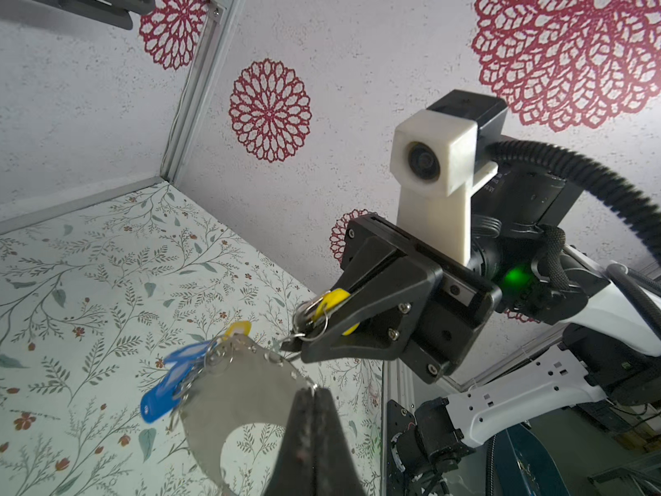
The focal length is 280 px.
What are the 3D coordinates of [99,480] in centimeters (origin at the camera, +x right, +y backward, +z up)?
(-25.0, -28.6, -23.6)

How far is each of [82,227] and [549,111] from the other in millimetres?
886

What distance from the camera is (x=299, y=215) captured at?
739 mm

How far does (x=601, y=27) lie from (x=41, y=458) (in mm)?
963

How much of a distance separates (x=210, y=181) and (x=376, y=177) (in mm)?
449

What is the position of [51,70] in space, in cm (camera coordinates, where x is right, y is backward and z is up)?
(-39.8, -36.7, 23.9)

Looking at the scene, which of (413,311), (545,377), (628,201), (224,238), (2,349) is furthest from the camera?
(224,238)

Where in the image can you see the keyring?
(248,387)

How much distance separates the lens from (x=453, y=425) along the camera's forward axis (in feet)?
1.515

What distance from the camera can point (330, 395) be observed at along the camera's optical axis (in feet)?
0.293

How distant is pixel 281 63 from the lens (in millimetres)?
604

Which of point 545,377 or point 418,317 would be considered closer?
point 418,317

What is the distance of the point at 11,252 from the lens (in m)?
0.374

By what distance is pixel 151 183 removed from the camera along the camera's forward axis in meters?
0.662

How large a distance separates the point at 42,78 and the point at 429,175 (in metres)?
0.542

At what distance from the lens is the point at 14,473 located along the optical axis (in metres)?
0.253

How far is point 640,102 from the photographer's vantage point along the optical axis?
529 mm

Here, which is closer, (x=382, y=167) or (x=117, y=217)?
(x=117, y=217)
